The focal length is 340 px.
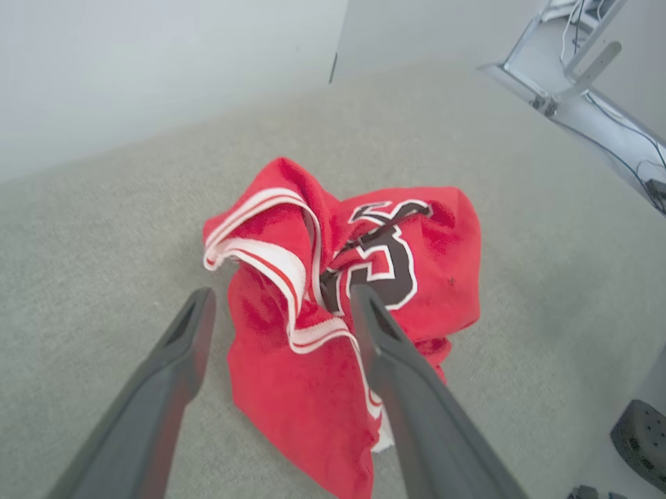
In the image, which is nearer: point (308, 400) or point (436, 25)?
point (308, 400)

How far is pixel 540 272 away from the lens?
38.1cm

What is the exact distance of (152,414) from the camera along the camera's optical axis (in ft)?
0.205

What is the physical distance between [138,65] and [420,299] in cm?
47.9

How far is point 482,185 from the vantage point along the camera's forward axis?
0.435 metres

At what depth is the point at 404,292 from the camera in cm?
18.7

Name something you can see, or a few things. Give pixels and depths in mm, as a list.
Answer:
- garment [289, 388]: 203 mm

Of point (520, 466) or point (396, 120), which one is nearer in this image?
point (520, 466)

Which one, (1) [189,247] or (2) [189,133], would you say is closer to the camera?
(1) [189,247]

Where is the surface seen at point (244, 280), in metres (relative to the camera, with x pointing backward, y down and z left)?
(-0.228, 0.021, 0.060)

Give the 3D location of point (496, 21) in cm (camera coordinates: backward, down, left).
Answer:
(-112.5, -73.9, -52.8)

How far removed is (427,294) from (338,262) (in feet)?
0.169

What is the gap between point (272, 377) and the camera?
0.672 ft

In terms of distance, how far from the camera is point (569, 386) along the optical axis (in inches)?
12.77

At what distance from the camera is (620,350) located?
36.2cm

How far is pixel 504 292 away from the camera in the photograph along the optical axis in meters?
0.350

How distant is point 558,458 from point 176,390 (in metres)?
0.331

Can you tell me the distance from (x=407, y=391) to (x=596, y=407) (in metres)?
0.348
